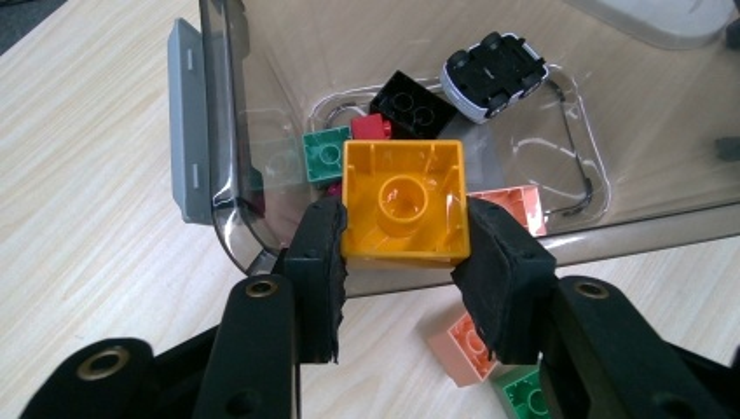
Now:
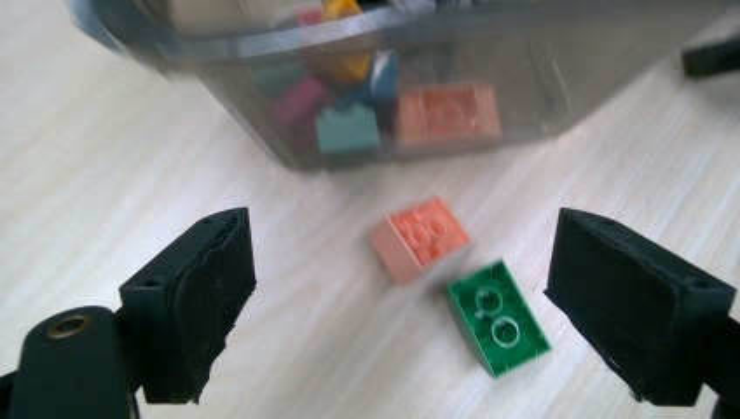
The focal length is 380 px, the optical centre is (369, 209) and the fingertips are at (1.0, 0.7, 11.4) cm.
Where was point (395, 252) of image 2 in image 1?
[451, 354]
